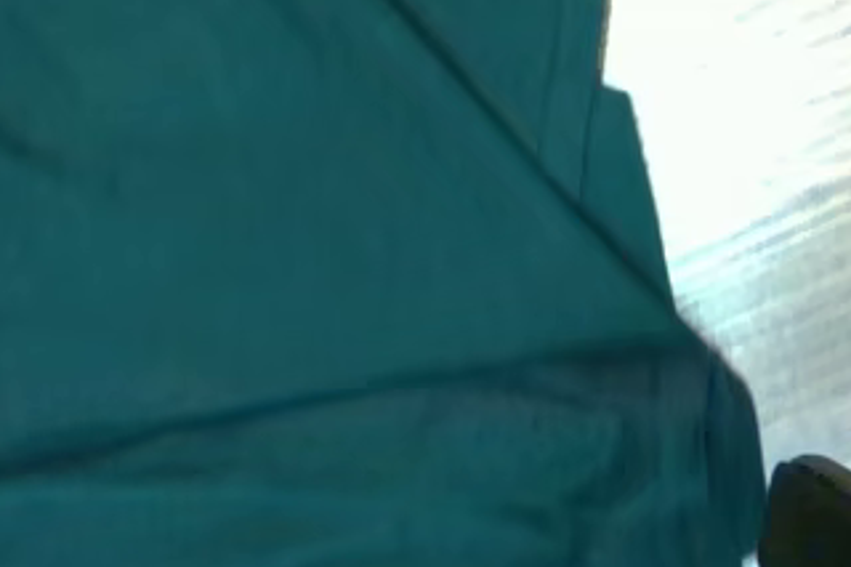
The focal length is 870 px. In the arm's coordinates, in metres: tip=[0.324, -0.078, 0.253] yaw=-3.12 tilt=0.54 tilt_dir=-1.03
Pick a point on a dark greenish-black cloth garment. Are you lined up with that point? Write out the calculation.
Dark greenish-black cloth garment: pixel (150, 222)
Spot straight below the gripper: (548, 296)
Error right in the image ≈ -0.183 m
Error up in the image ≈ 0.027 m
Image right, in the arm's axes = (cos(yaw), sin(yaw)) = (cos(-3.12), sin(-3.12)) = (-1.000, -0.022)
Image up, in the arm's axes = (-sin(yaw), cos(yaw)) = (0.022, -1.000)
Move = error right × image right + error up × image up = -0.183 × (-1.000, -0.022) + 0.027 × (0.022, -1.000) = (0.184, -0.023) m
Target = tip + move = (0.324, -0.078) + (0.184, -0.023) = (0.508, -0.101) m
Distance to move = √(0.184² + (-0.023)²) = 0.185 m
Lined up (within 0.02 m)? 0.185 ≥ 0.02, so no
